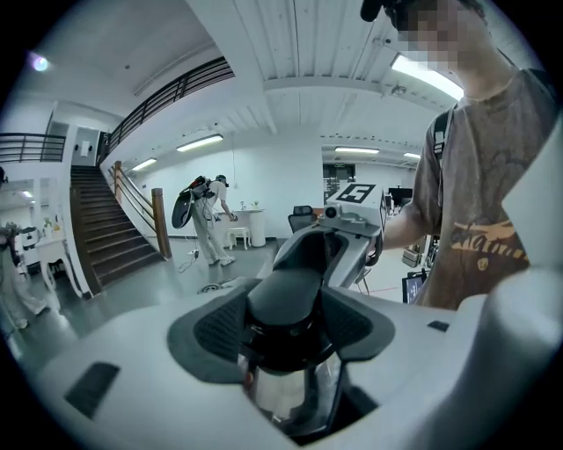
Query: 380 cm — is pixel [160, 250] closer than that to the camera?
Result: Yes
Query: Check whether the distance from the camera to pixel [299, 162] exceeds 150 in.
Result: No
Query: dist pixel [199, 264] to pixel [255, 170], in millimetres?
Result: Best guess: 2176 mm.
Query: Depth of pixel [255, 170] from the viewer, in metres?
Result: Depth: 2.776 m.
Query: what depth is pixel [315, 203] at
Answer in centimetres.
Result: The depth is 277.3 cm.
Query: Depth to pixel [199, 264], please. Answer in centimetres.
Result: It's about 185.7 cm away.
